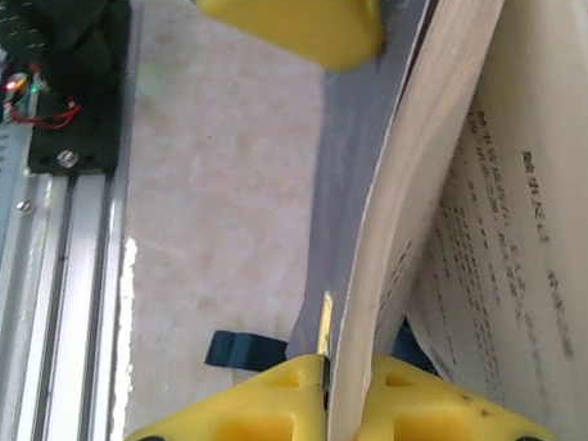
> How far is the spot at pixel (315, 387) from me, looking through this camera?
79mm.
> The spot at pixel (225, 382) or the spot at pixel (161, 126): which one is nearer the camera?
The spot at pixel (225, 382).
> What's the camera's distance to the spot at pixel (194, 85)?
474mm.
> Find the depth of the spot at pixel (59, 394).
371mm.
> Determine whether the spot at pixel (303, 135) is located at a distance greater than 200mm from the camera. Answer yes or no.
Yes.
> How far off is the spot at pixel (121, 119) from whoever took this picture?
459mm.
